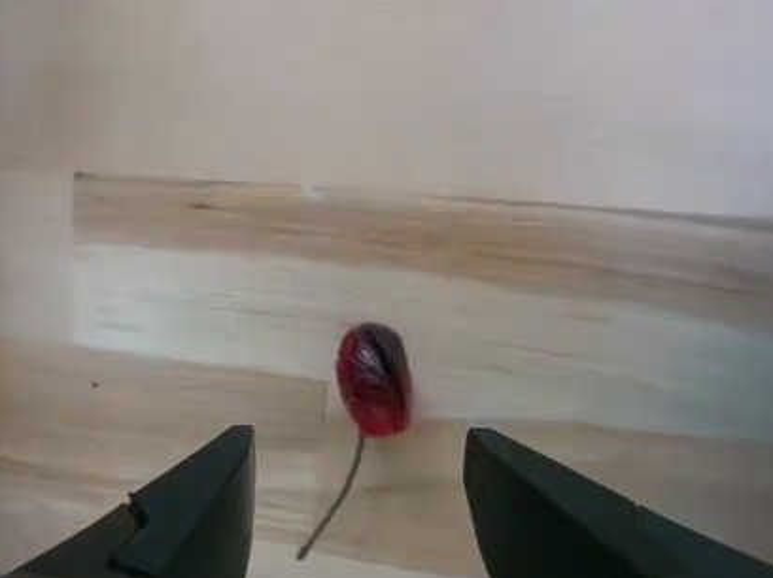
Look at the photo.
> I want to know how far the stem near (358, 458) is from the camera. (in centimetres) Return JSON.
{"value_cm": 14.7}
> quick one: wrist camera frame, up or down for the fingers to point at the stem near (358, 458)
Return JSON.
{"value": "down"}
